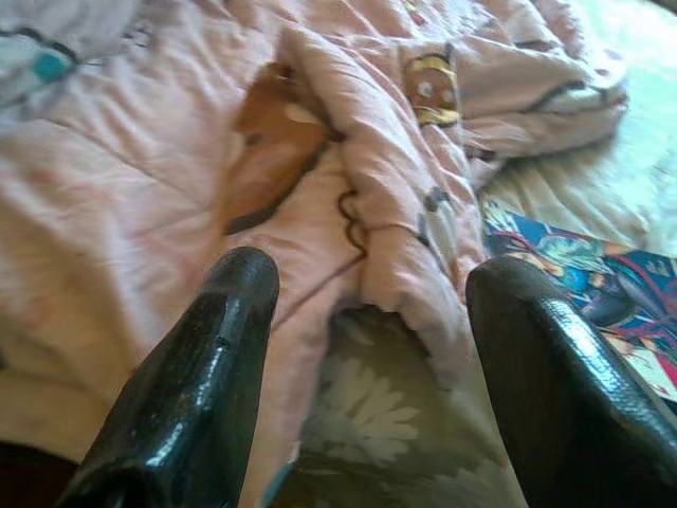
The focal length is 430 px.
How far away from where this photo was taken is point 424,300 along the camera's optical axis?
23.0 cm

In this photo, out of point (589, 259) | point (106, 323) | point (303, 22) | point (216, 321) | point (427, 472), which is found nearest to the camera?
point (216, 321)

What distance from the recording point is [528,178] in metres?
0.454

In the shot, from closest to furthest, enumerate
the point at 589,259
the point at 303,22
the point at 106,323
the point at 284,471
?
the point at 284,471, the point at 106,323, the point at 589,259, the point at 303,22

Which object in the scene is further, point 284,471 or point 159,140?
point 159,140

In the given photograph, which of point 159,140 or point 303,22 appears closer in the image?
point 159,140

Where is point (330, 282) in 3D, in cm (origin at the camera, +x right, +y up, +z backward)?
(-0.7, -1.4, -23.9)

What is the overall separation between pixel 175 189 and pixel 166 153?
0.035 metres

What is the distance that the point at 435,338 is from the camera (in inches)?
9.63

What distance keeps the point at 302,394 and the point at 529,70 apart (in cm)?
38.4

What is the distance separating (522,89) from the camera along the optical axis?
42.3 cm

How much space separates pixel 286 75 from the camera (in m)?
0.348

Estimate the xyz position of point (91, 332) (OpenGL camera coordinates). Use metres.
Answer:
(-0.148, -0.045, -0.251)

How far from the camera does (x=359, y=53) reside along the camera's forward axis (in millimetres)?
380

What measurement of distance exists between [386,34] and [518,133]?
23.8 centimetres

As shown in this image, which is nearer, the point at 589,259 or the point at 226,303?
the point at 226,303

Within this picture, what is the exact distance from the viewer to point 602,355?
62 mm

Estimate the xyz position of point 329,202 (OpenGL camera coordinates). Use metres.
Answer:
(-0.008, 0.034, -0.274)

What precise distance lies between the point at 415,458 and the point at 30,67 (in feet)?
1.306

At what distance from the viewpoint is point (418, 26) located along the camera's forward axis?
1.944ft

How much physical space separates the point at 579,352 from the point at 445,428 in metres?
0.249

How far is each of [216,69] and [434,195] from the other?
0.850 feet

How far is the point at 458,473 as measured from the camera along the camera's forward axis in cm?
29.8
